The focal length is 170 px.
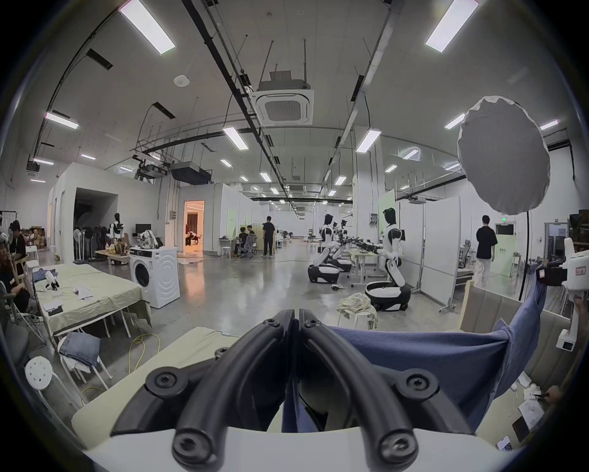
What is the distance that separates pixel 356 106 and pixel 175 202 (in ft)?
25.441

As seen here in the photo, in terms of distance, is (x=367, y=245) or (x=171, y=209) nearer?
(x=367, y=245)

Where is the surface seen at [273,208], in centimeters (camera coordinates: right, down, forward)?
(-104.8, -135.6, 830.4)

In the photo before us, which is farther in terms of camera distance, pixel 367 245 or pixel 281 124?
pixel 281 124

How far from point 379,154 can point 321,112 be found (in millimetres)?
2653

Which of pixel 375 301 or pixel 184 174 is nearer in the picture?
pixel 375 301

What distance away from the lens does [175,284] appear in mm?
2263

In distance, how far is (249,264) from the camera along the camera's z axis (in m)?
5.820

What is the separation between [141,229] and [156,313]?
16.720 feet

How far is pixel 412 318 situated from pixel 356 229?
425.4cm

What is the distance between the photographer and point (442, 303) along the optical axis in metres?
2.096

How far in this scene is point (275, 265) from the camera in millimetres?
5813

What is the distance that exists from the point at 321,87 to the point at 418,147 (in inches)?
210.97

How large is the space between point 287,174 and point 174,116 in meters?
6.058

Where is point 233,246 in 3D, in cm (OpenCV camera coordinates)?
(-264.4, 42.0, 726.1)

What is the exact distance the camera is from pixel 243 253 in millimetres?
7085

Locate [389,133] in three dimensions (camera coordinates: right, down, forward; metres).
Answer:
(3.743, -4.090, 5.460)

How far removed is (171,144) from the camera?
3.837 m

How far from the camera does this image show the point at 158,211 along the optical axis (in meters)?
5.930

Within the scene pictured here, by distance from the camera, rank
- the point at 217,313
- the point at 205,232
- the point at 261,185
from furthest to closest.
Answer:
the point at 261,185, the point at 205,232, the point at 217,313

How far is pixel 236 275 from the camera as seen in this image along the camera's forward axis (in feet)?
13.920

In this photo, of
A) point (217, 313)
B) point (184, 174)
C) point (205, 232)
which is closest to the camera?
point (217, 313)

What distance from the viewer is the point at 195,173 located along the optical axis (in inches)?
226.81
